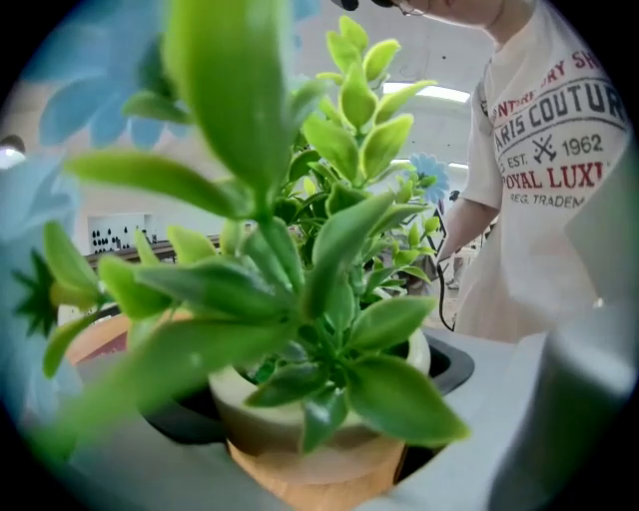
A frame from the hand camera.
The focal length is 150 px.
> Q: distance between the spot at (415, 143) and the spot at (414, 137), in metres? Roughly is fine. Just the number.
0.17
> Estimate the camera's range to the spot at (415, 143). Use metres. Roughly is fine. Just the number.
3.14
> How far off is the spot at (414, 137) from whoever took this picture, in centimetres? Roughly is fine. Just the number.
305
